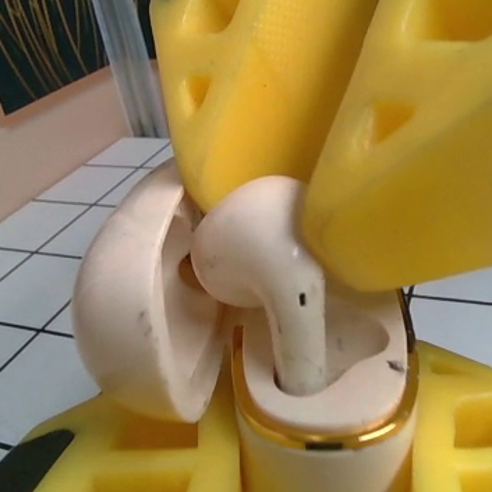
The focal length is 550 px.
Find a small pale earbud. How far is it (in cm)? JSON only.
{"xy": [251, 259], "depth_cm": 5.9}
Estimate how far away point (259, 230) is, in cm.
6.0
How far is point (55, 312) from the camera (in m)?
0.49
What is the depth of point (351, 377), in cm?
6.1
